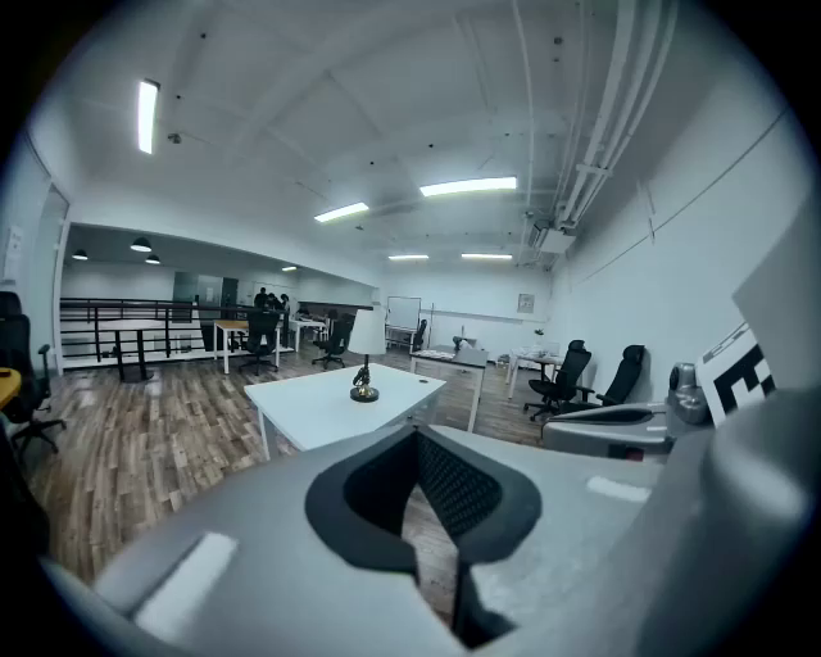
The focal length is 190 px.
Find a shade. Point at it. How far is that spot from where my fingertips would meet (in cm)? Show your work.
Where the fingertips would meet: pixel (424, 419), depth ≈ 11.0 cm
Shade: pixel (368, 327), depth ≈ 75.3 cm
Ahead = object depth − fingertip depth = 75.3 − 11.0 = 64.3 cm
Right of the fingertips ≈ -17.6 cm
Down from the fingertips ≈ -6.4 cm
Total distance = √(ahead² + right² + down²) = √(64.3² + (-17.6)² + (-6.4)²) = 67.0 cm
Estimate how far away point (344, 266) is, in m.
5.120
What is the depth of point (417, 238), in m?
4.856
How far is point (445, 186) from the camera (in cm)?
200.7
